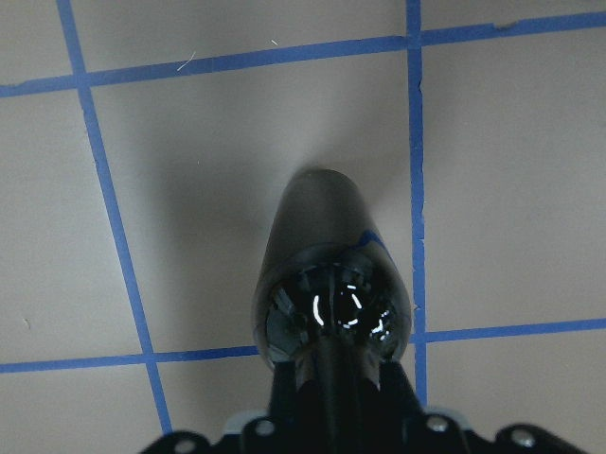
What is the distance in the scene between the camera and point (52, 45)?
0.311 m

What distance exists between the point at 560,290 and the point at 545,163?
0.360 ft

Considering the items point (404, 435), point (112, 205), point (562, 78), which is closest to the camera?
point (404, 435)

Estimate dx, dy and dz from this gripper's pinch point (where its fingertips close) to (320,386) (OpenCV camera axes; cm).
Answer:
(-0.7, -1.2, -2.9)

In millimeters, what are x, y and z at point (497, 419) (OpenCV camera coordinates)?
(174, 180, 402)

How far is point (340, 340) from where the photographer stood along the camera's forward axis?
152mm

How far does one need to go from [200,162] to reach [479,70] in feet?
0.700

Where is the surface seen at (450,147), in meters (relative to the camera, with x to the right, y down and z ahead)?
(0.105, -0.057, 0.324)

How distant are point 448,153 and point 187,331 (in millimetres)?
263

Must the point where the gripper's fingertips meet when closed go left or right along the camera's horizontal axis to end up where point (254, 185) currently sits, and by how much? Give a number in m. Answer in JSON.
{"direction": "left", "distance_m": 0.053}

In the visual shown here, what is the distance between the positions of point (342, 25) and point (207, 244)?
0.637 feet

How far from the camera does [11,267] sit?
0.369m

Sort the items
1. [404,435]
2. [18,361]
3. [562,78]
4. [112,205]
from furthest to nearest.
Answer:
1. [18,361]
2. [112,205]
3. [562,78]
4. [404,435]

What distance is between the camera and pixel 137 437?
1.385 ft

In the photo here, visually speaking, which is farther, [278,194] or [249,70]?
[278,194]

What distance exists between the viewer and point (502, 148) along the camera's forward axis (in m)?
0.323

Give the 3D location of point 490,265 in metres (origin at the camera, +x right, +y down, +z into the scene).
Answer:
(0.147, 0.033, 0.353)

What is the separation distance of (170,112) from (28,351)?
10.25 inches

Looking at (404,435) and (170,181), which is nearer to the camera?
(404,435)

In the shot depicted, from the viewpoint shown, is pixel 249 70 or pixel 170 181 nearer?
pixel 249 70

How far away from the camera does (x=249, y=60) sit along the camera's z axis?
12.20 inches

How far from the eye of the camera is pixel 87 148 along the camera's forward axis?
1.096 ft

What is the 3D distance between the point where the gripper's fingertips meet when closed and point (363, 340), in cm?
2.0

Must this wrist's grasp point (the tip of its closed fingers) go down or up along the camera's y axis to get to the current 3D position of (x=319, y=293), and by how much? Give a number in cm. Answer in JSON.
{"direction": "up", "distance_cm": 3.3}

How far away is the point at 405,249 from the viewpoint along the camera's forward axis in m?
0.351

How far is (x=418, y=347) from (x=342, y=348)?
0.256m

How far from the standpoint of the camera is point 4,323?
0.386 m
